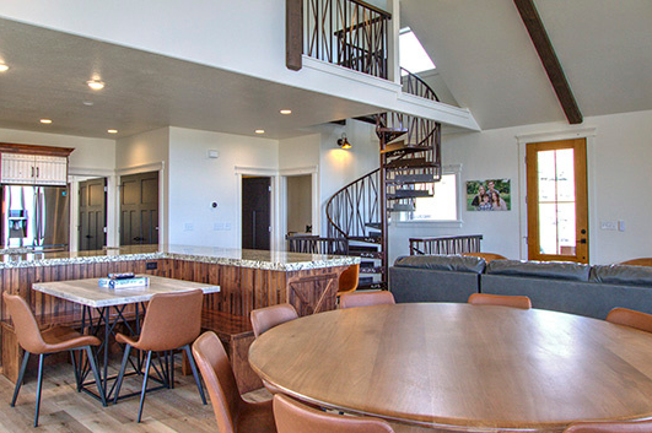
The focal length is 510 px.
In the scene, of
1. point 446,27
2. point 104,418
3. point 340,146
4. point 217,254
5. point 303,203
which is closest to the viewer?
point 104,418

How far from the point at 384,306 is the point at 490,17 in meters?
4.49

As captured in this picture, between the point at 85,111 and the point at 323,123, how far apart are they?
3.22 metres

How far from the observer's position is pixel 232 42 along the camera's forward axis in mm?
4343

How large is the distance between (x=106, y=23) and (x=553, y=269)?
3.67 metres

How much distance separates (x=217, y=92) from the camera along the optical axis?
5170mm

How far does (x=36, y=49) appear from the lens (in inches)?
148

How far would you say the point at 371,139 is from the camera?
29.1ft

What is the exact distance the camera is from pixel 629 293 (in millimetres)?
3314

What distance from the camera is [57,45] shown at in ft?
12.1

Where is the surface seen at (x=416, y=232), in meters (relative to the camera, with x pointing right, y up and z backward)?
(1.55, -0.25, -8.68)

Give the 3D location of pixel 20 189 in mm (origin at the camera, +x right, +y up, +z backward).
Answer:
(-4288, 392, -7051)

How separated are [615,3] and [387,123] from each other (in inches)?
126

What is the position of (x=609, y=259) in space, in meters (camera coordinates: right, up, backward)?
(3.67, -0.54, -6.61)

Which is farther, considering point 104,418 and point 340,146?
point 340,146

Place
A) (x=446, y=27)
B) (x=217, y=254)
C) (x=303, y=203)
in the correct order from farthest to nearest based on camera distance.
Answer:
(x=303, y=203) → (x=446, y=27) → (x=217, y=254)

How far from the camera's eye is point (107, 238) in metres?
8.43

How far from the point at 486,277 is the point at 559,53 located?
3.45 m

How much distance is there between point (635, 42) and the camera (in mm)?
5430

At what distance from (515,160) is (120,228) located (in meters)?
6.37

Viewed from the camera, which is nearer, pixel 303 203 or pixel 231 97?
pixel 231 97

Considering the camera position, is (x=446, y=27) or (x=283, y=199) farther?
(x=283, y=199)

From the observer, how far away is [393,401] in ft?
4.47
